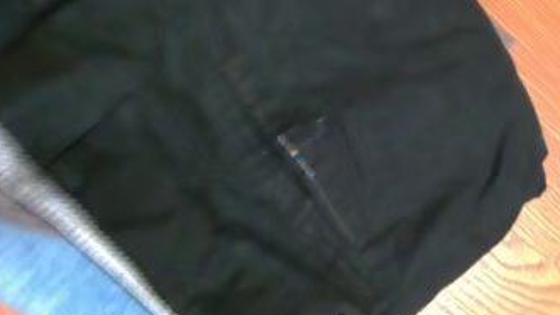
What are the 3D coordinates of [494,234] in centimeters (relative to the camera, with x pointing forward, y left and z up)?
(34.0, -13.9, -5.0)

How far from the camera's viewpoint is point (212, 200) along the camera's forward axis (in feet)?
0.984

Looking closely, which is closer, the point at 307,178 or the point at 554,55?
the point at 307,178

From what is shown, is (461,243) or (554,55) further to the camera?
(554,55)

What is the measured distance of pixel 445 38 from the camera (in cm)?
33.7

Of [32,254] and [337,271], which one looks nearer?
[337,271]

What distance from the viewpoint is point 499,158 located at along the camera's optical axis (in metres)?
0.333

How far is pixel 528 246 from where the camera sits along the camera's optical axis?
16.90 inches

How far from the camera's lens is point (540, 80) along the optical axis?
43.7 cm

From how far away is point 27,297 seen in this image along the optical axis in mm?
336

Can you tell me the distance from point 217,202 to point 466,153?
15.2cm

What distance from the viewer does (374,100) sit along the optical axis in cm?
32.4

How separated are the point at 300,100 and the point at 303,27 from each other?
0.045m

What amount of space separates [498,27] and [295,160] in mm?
239

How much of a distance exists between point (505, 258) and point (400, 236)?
0.157 m

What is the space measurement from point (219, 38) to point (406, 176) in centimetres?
13.3

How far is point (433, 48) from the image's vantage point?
33.5 cm

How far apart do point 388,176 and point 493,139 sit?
7.6 centimetres

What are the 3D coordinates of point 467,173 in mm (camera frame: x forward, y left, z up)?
(328, -116, -10)

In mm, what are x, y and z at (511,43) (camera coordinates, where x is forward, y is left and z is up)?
(434, -193, 96)

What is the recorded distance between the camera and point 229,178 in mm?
304

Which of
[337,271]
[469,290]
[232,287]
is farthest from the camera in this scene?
[469,290]

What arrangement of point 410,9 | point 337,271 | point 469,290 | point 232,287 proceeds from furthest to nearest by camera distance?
point 469,290
point 410,9
point 337,271
point 232,287
